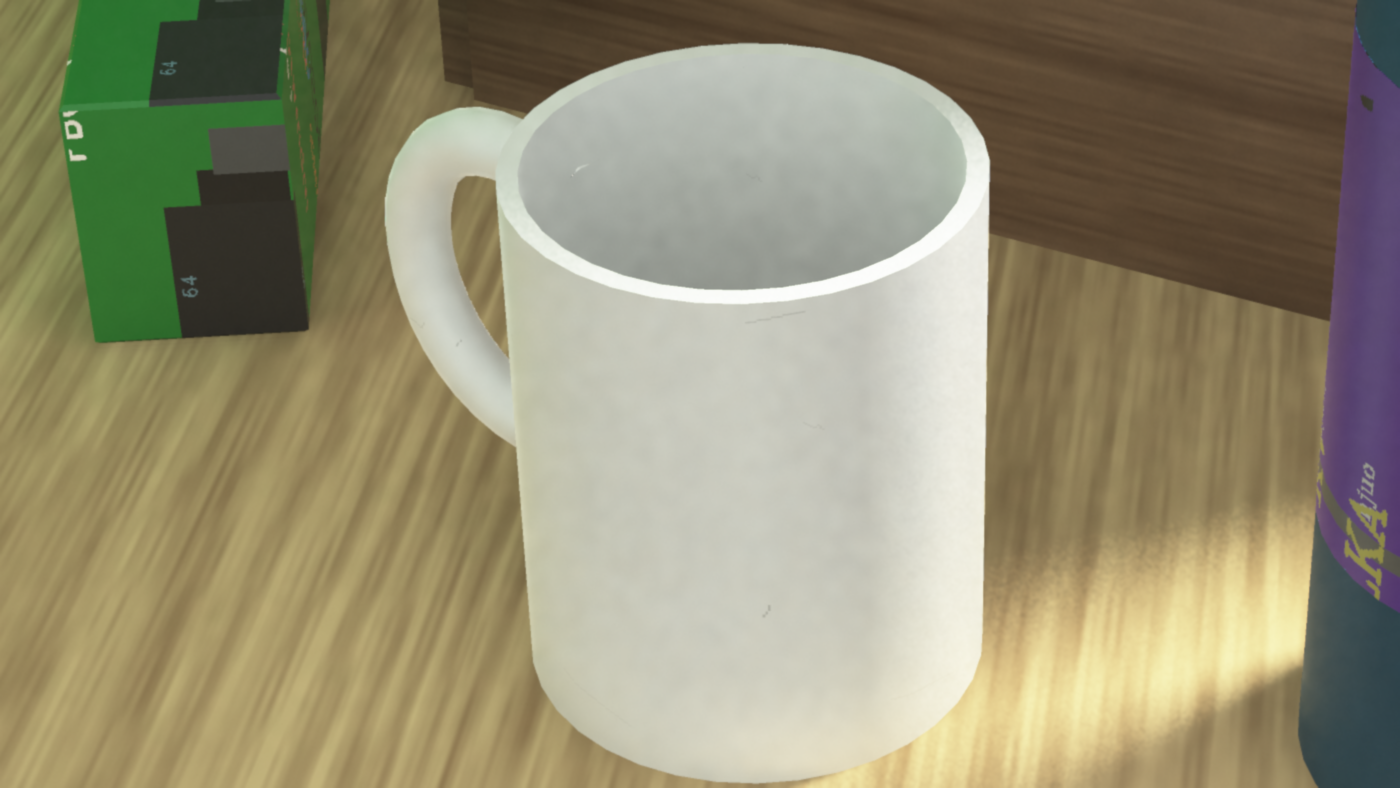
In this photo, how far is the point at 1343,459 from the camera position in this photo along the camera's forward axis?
0.47 meters

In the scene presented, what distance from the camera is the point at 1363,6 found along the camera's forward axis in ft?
1.43

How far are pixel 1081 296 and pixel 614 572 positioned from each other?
0.463 feet

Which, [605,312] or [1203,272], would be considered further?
[1203,272]

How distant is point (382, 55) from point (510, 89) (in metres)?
0.03

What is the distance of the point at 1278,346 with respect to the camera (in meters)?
0.59

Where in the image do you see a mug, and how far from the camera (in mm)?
[729,429], 469 mm

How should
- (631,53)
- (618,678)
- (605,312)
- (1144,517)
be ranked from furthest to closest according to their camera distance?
1. (631,53)
2. (1144,517)
3. (618,678)
4. (605,312)

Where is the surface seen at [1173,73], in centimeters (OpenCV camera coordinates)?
(7.7, -5.2, 58.2)

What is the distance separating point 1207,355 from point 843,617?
0.12 meters

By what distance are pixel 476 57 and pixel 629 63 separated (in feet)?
0.50

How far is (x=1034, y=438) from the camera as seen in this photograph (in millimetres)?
569

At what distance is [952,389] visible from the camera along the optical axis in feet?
1.58

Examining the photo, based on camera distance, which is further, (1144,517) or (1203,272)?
(1203,272)

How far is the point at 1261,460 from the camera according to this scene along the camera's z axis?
0.56 meters

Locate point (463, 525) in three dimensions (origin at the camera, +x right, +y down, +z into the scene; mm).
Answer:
(-37, 20, 555)

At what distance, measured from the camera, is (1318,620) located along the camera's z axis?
19.21 inches

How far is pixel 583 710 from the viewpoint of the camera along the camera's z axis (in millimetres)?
511
